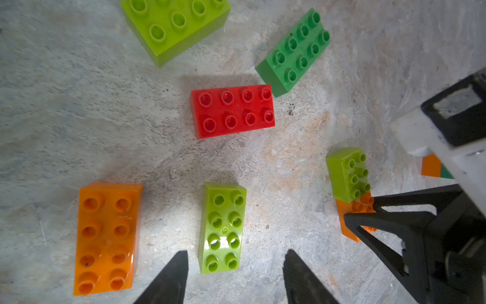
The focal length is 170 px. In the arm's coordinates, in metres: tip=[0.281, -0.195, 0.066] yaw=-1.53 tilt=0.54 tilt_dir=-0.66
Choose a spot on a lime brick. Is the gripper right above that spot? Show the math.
Lime brick: at (225, 197)
Where the gripper would land: (220, 228)
Gap right in the image ≈ 0.004 m
Gap up in the image ≈ 0.022 m
Image right, in the arm's axes = (cos(yaw), sin(yaw)) = (cos(-1.53), sin(-1.53)) = (0.041, -0.999)
Image up, in the arm's axes = (-sin(yaw), cos(yaw)) = (0.999, 0.041)
Move = gap right × image right + gap up × image up = 0.004 × (0.041, -0.999) + 0.022 × (0.999, 0.041) = (0.022, -0.003) m
Target = tip + move = (0.281, -0.195) + (0.022, -0.003) = (0.303, -0.198) m
Distance to move = √(0.022² + (-0.003)²) = 0.022 m
Lined up (within 0.02 m)? 0.022 ≥ 0.02, so no
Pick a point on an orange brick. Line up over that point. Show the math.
Orange brick: at (110, 203)
Where the gripper would land: (220, 228)
Gap right in the image ≈ -0.067 m
Gap up in the image ≈ 0.026 m
Image right, in the arm's axes = (cos(yaw), sin(yaw)) = (cos(-1.53), sin(-1.53)) = (0.041, -0.999)
Image up, in the arm's axes = (-sin(yaw), cos(yaw)) = (0.999, 0.041)
Move = gap right × image right + gap up × image up = -0.067 × (0.041, -0.999) + 0.026 × (0.999, 0.041) = (0.023, 0.068) m
Target = tip + move = (0.281, -0.195) + (0.023, 0.068) = (0.304, -0.127) m
Distance to move = √(0.023² + 0.068²) = 0.072 m
Lined up already (within 0.02 m)? 0.072 ≥ 0.02, so no
